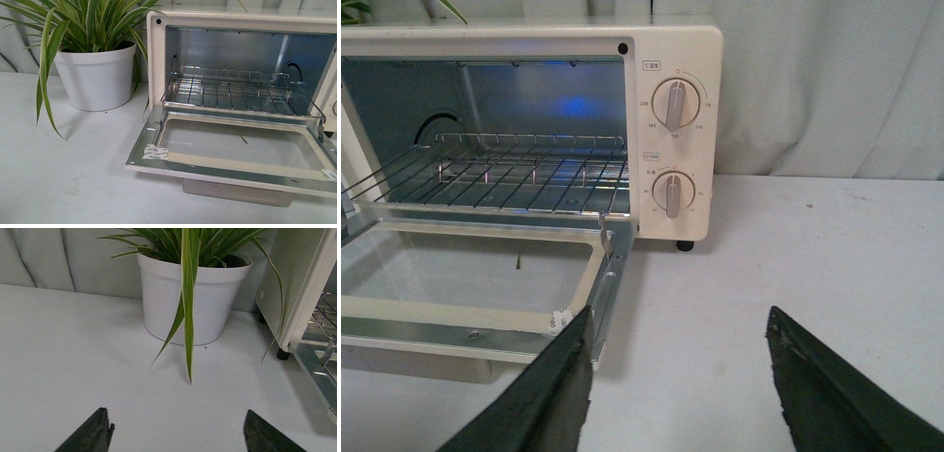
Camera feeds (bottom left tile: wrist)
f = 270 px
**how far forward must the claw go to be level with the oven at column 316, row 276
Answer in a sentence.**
In the pointing direction, the distance still to close between the jaws and the oven at column 316, row 276 is 26 centimetres.

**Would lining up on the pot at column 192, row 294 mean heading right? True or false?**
true

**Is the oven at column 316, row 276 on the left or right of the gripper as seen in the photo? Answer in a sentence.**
Relative to the end effector, the oven at column 316, row 276 falls on the right.

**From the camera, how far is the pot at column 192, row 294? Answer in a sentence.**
The pot at column 192, row 294 has a depth from the camera of 30 centimetres.

